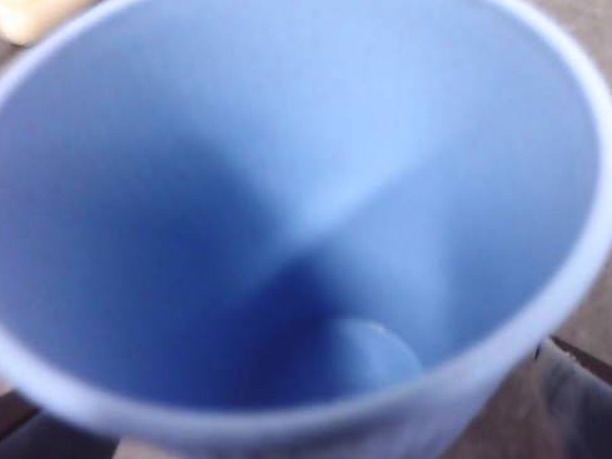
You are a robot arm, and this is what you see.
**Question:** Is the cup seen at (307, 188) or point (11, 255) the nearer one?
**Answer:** point (11, 255)

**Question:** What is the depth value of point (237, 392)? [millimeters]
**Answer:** 144

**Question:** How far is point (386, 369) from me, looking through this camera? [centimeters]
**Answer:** 15.1

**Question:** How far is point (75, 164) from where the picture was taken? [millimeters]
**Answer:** 90

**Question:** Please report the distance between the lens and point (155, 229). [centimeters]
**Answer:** 10.7

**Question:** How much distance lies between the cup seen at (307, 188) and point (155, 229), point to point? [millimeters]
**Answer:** 36

